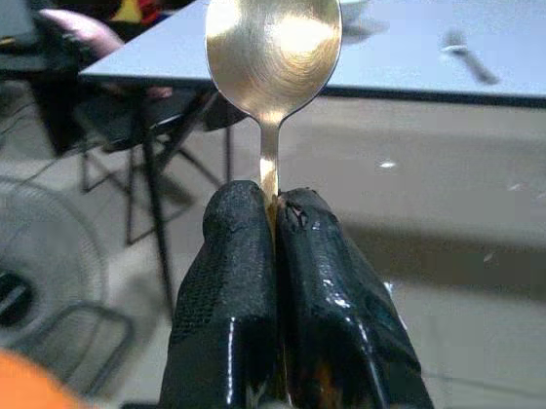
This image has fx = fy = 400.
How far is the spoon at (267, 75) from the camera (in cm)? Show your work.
Real span ≈ 3.7 cm
Opposite edges: (212, 75), (331, 75)
Span in the image = 331 - 212 = 119 px
Distance = focal length · real span / span in the image = 400 · 3.7 / 119 = 12.4 cm
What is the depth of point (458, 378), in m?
0.854
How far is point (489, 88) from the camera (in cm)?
49.6
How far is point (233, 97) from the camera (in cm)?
12.6
